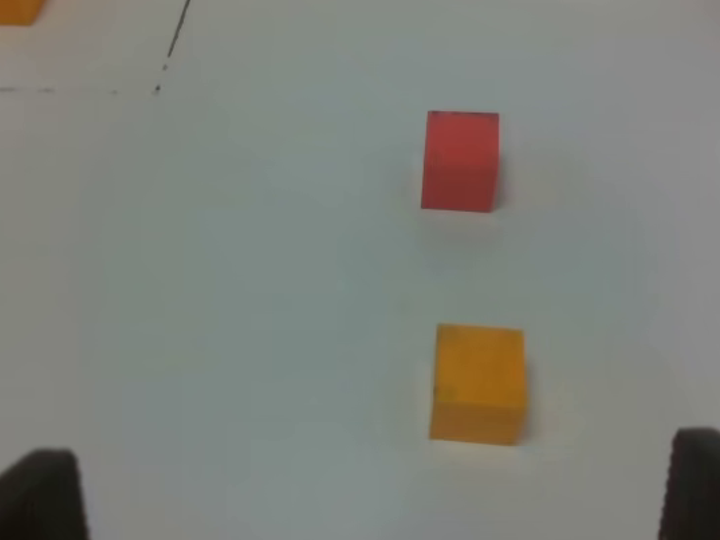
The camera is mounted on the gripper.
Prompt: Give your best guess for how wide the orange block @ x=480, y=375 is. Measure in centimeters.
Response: approximately 3.9 centimetres

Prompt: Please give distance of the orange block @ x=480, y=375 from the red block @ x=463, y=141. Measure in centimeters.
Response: approximately 14.5 centimetres

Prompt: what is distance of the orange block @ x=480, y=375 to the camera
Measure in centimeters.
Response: approximately 35.8 centimetres

